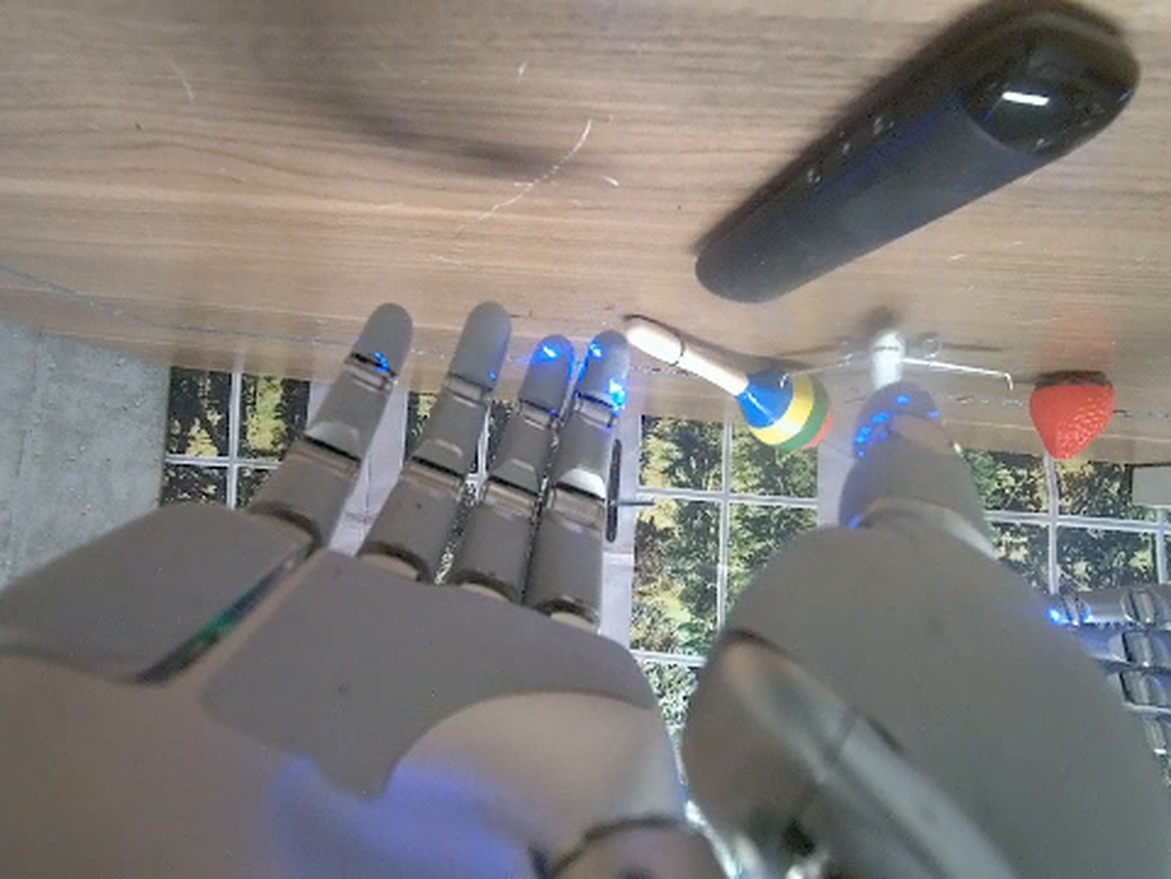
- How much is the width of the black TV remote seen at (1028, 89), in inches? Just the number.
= 1.3
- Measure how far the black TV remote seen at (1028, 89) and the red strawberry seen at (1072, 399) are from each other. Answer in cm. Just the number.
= 31.0
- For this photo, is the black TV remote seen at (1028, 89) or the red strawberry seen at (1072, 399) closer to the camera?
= black TV remote
